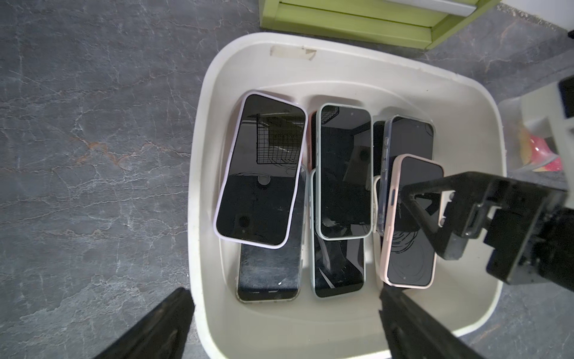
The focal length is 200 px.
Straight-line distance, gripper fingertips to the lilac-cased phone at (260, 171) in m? It's 0.133 m.
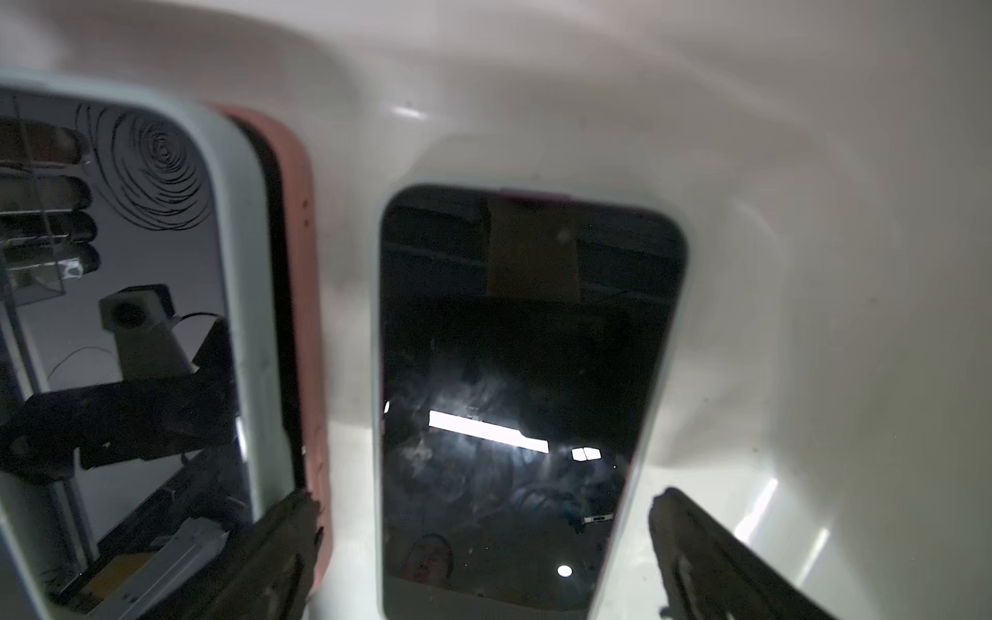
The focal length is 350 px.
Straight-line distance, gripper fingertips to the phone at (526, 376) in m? It's 0.035 m.
